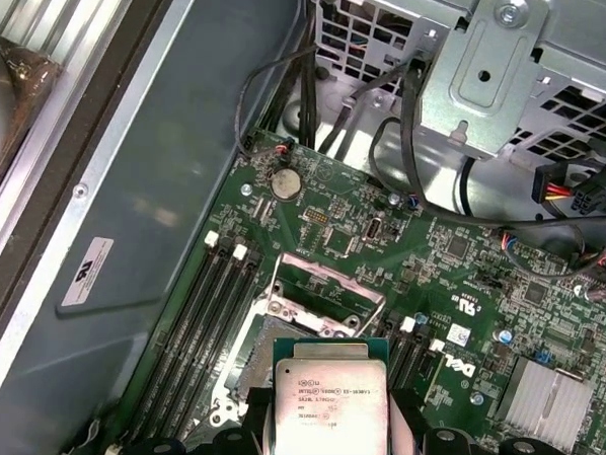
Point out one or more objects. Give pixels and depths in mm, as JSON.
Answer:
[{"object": "thin silvery cpu cover", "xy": [330, 278], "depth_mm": 268}]

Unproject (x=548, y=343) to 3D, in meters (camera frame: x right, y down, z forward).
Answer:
(0.161, 0.076, 0.259)

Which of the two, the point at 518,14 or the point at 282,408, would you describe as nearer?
the point at 282,408

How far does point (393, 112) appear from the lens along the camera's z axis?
0.294 m

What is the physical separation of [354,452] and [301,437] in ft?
0.064

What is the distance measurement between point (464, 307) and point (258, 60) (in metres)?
0.205

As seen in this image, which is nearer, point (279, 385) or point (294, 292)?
point (279, 385)

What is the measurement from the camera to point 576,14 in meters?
0.199

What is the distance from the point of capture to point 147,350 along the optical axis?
0.266 metres

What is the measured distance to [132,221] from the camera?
0.573 ft

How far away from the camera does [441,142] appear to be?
7.97 inches

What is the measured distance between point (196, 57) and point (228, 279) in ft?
0.480

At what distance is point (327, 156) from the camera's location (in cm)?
27.7

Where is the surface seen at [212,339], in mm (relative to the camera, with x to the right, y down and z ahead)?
(-60, 75, 265)

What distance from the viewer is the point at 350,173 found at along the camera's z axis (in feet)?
0.906

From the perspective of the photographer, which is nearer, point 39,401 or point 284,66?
point 39,401

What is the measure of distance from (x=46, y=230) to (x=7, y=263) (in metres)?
0.015

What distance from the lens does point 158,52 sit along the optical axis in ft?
0.429
